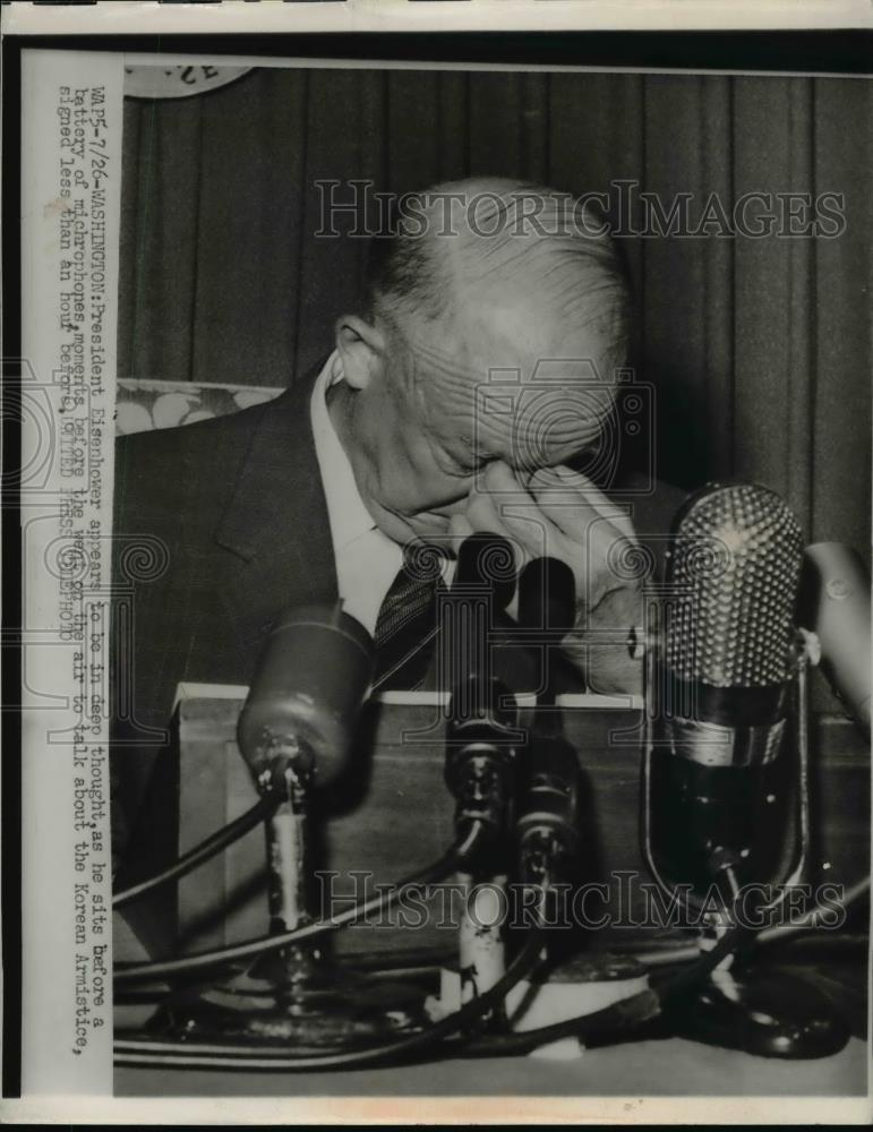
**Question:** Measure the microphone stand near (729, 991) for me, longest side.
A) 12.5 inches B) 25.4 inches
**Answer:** A

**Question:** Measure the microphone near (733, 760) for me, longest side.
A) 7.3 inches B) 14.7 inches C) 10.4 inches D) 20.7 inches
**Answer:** B

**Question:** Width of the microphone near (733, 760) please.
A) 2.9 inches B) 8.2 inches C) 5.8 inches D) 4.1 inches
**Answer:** D

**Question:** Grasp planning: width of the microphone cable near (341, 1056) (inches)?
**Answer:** 0.4 inches.

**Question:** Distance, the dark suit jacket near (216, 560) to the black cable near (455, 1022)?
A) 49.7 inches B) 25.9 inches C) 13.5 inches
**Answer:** C

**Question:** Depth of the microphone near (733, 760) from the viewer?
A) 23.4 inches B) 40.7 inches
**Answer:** B

